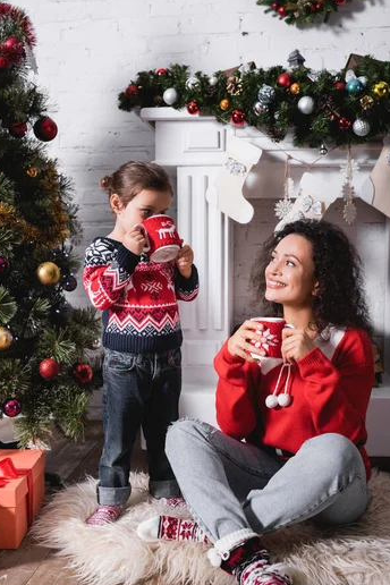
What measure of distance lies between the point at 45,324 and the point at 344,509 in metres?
1.04

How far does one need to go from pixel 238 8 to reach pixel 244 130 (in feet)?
1.96

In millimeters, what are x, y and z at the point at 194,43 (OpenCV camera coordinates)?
(-2, -1024, 2852)

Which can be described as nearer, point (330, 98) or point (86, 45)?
point (330, 98)

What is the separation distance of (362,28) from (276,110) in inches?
26.5

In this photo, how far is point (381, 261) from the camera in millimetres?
2919

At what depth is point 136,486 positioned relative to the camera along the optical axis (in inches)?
84.0

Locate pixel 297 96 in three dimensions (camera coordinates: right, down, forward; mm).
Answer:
(352, -671, 2376)

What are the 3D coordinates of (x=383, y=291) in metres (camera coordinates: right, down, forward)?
(0.80, 0.00, 2.92)

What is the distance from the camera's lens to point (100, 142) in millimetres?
2943

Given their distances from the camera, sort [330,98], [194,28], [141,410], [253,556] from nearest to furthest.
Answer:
[253,556] → [141,410] → [330,98] → [194,28]

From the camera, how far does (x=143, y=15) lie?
286 cm

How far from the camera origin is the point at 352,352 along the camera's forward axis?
1744 millimetres

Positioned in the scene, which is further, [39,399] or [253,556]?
[39,399]

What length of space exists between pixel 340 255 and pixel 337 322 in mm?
178

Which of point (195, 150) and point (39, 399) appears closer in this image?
point (39, 399)

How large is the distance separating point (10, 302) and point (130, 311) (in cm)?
38

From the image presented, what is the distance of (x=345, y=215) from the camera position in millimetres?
2506

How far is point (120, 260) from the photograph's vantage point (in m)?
1.83

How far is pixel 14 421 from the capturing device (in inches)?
83.2

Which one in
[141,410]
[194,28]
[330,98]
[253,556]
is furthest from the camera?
[194,28]

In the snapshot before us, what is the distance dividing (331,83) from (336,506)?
4.65 feet

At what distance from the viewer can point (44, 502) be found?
204 cm
